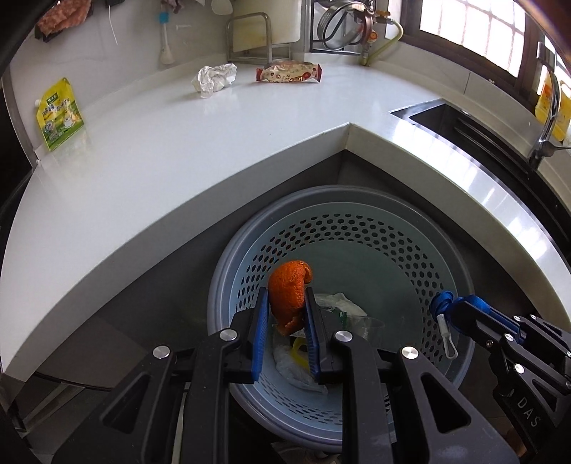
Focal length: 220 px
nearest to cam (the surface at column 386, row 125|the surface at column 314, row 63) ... the surface at column 386, row 125
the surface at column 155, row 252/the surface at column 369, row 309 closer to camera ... the surface at column 155, row 252
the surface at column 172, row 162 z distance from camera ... 17 cm
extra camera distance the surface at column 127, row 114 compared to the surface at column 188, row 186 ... 14 cm
